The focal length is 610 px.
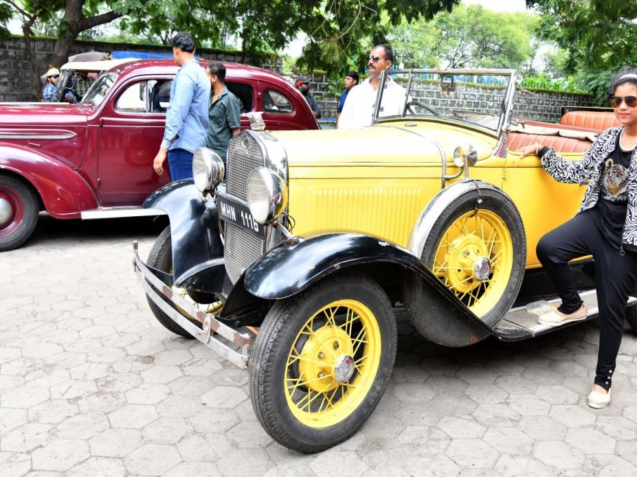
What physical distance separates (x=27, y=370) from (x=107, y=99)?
11.5 ft

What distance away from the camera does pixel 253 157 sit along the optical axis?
311 cm

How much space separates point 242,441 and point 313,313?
2.50ft

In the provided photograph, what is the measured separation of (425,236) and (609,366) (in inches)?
48.9

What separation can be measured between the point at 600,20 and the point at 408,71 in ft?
23.5

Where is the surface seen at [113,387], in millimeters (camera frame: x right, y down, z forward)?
(-1139, 827, 3382)

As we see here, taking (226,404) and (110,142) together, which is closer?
(226,404)

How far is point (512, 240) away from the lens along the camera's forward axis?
3.51 metres

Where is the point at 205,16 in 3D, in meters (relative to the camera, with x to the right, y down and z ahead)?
(-2.33, -4.57, 12.54)

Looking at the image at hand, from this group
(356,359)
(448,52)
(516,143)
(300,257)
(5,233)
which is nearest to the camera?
(300,257)

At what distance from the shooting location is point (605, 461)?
277 centimetres

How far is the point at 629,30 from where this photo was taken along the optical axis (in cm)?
1059

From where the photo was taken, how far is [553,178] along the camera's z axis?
11.9 feet

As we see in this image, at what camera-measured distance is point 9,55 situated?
11963 millimetres

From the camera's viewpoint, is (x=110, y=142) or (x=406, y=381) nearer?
(x=406, y=381)

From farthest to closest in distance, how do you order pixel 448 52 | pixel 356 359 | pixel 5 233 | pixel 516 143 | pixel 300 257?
pixel 448 52, pixel 5 233, pixel 516 143, pixel 356 359, pixel 300 257

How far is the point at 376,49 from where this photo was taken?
16.4 feet

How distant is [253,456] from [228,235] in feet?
4.16

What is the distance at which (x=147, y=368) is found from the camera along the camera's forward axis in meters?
3.63

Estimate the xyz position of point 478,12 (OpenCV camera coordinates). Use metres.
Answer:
(11.15, -15.74, 42.14)

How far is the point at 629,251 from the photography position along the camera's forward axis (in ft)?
10.4

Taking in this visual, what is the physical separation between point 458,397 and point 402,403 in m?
0.33
